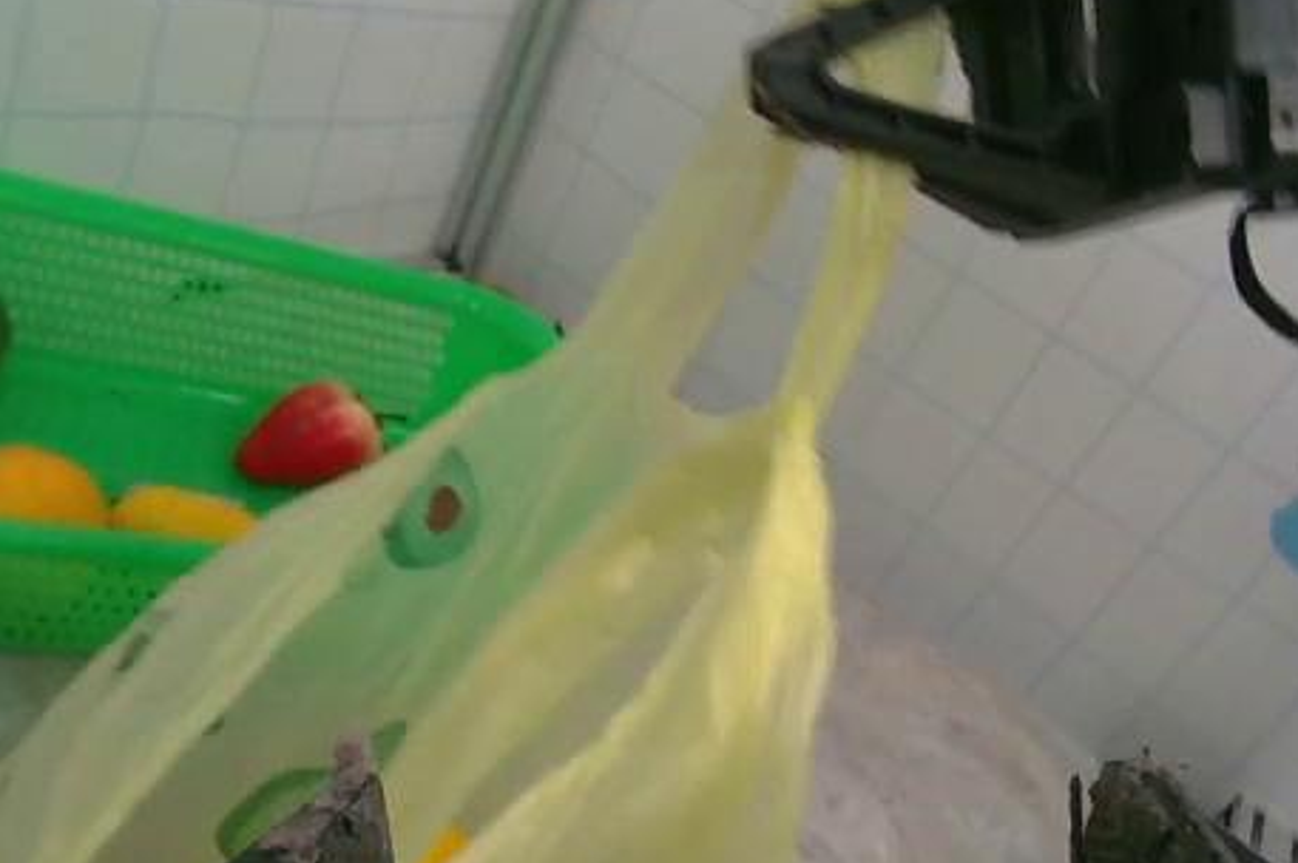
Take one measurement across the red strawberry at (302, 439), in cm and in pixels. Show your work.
True size ≈ 7.3 cm
Endpoints: (236, 468), (366, 412)
Apparent size = √((366 − 236)² + (468 − 412)²) = 142 px
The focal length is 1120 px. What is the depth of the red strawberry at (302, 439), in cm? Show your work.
Depth = focal length × true size / apparent size = 1120 × 7.3 / 142 = 57.6 cm
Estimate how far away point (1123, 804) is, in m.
0.087
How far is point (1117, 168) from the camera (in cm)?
23.9
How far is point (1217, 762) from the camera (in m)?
0.771
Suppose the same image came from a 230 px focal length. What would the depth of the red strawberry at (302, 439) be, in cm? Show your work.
Depth = focal length × true size / apparent size = 230 × 7.3 / 142 = 11.8 cm
